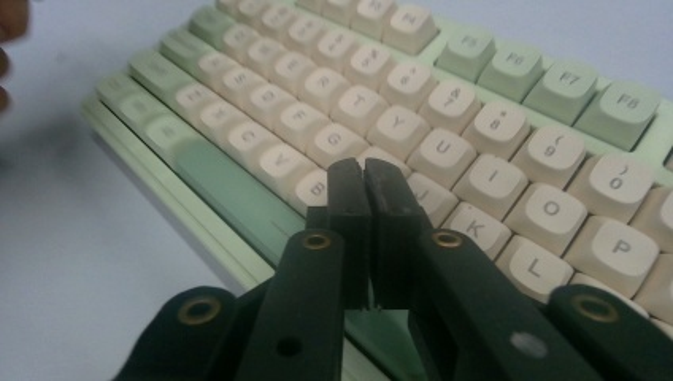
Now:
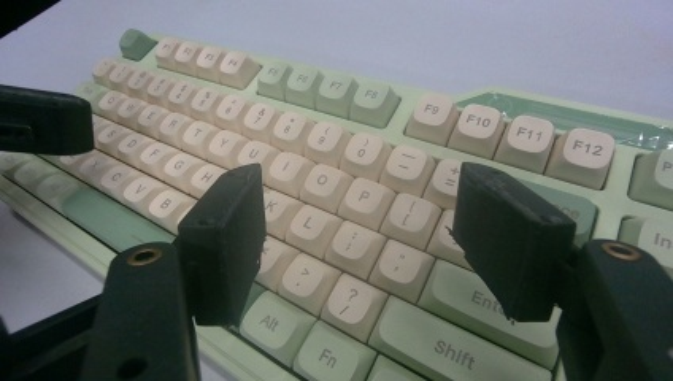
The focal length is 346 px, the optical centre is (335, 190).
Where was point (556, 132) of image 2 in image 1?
out of view
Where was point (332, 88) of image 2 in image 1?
[563, 80]
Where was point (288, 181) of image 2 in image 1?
[497, 198]
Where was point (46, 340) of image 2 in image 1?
on the gripper
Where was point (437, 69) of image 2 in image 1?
[650, 78]
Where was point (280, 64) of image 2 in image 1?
[481, 33]
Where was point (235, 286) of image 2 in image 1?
on the gripper
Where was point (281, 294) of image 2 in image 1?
hidden
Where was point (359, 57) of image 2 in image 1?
[537, 44]
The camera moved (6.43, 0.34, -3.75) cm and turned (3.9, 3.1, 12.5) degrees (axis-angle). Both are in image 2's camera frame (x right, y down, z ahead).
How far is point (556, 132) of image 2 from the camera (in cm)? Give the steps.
Match in image 1: out of view, so can't triangulate
Depth by eye ≈ 13.0 cm
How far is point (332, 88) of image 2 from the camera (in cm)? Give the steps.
Match in image 1: (563, 80)
Lens distortion: small
With the camera's turn undone = (563, 80) rotated by (-3.9, -3.1, -12.5) degrees = (508, 66)
Disparity in x = 508 − 332 = 176 px
Pixels from centre = 508 − 335 = 173 px
Depth = (focal length × move right − pixels from centre × move ahead) ÷ disparity = (346 × 6.43 − 173 × (-3.75)) ÷ 176 = (2224.78 − (-648.75)) ÷ 176 = 2873.53 ÷ 176 = 16.3 cm
